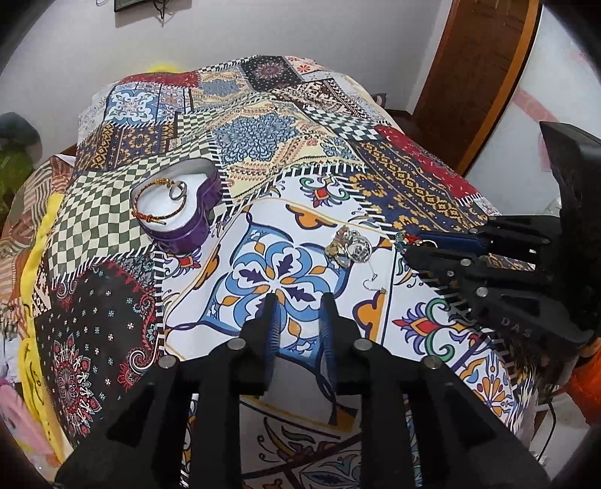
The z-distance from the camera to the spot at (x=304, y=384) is 101 mm.
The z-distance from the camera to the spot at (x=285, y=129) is 286 mm.
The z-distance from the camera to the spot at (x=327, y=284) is 147 mm.
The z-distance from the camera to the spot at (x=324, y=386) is 99 mm.
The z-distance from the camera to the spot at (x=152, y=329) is 145 mm.
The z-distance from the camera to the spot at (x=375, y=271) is 155 mm.
